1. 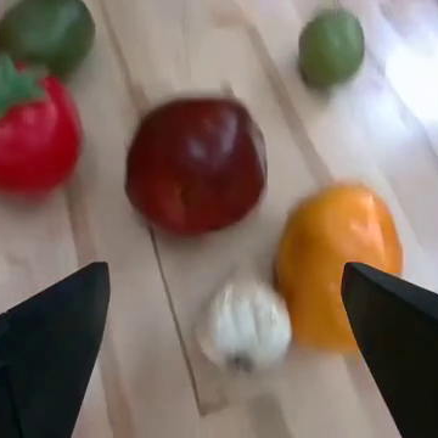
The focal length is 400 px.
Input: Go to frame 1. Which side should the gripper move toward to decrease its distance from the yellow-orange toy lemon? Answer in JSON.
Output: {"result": "right"}
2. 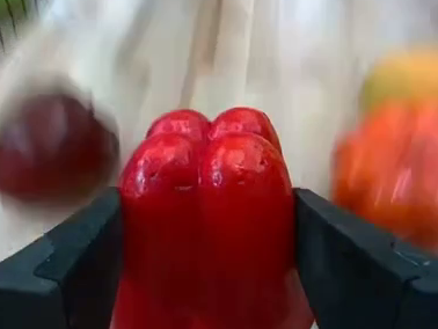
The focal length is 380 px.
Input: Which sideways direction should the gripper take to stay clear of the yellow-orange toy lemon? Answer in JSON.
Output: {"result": "left"}
